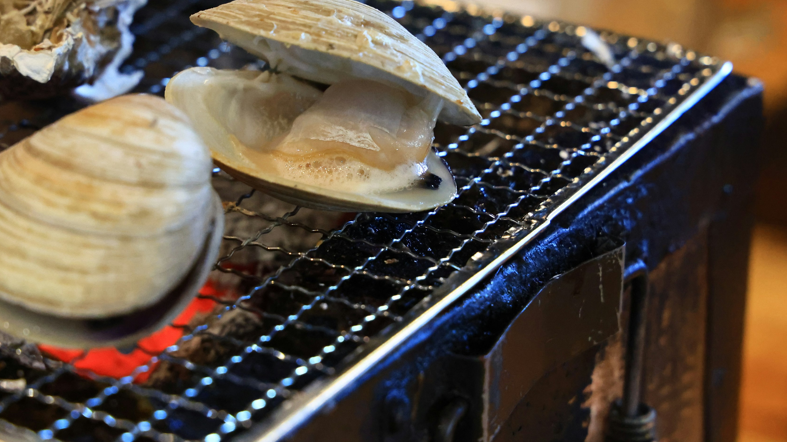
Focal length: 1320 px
Does the clam @ (325, 104) have a width larger than 200 mm?
no

What's the camera depth reading for the clam @ (325, 104)?
374 mm

What's the end-to-end length of the clam shell @ (337, 45)?
81 mm

